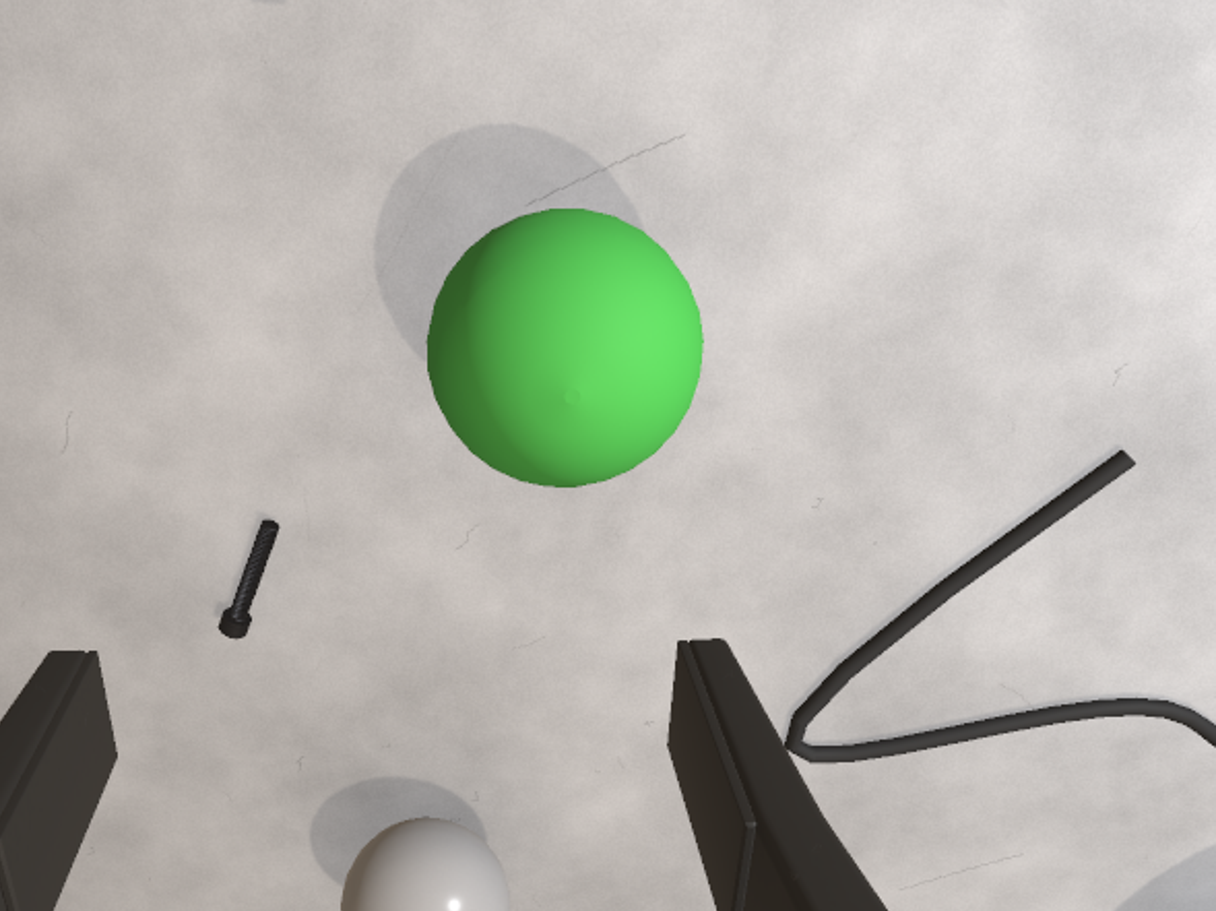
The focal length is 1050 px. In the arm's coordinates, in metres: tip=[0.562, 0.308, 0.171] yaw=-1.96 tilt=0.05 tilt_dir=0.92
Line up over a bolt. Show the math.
Bolt: pixel (248, 583)
Spot straight below the gripper: (442, 349)
Gap right in the image ≈ -0.063 m
Gap up in the image ≈ -0.089 m
Image right, in the arm's axes = (cos(yaw), sin(yaw)) = (cos(-1.96), sin(-1.96)) = (-0.379, -0.925)
Image up, in the arm's axes = (-sin(yaw), cos(yaw)) = (0.925, -0.379)
Move = gap right × image right + gap up × image up = -0.063 × (-0.379, -0.925) + (-0.089) × (0.925, -0.379) = (-0.058, 0.092) m
New position = tip + move = (0.562, 0.308) + (-0.058, 0.092) = (0.504, 0.400) m
Distance to move = √((-0.058)² + 0.092²) = 0.109 m
Lined up before moving (within 0.02 m)? 0.109 ≥ 0.02, so no
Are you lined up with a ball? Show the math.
Ball: pixel (564, 348)
Spot straight below the gripper: (442, 349)
Gap right in the image ≈ 0.027 m
Gap up in the image ≈ 0.005 m
Image right, in the arm's axes = (cos(yaw), sin(yaw)) = (cos(-1.96), sin(-1.96)) = (-0.379, -0.925)
Image up, in the arm's axes = (-sin(yaw), cos(yaw)) = (0.925, -0.379)
Move = gap right × image right + gap up × image up = 0.027 × (-0.379, -0.925) + 0.005 × (0.925, -0.379) = (-0.006, -0.027) m
New position = tip + move = (0.562, 0.308) + (-0.006, -0.027) = (0.556, 0.281) m
Distance to move = √((-0.006)² + (-0.027)²) = 0.028 m
Lined up (within 0.02 m)? 0.028 ≥ 0.02, so no
